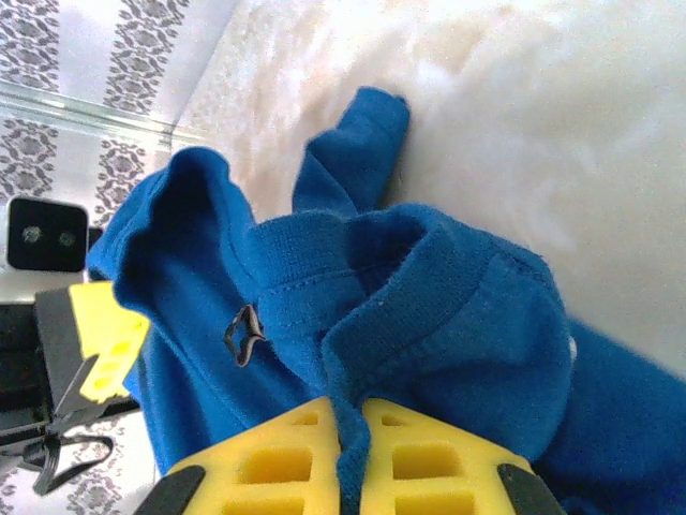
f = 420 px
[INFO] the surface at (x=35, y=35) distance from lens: 55cm.
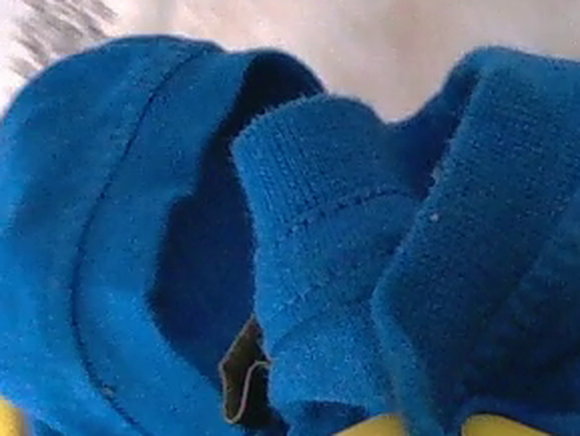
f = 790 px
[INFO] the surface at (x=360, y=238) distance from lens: 9cm.
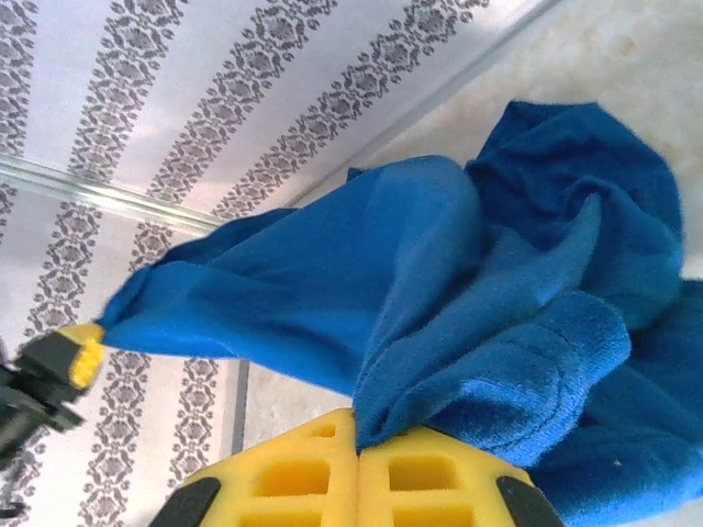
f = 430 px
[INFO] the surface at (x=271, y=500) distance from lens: 6cm.
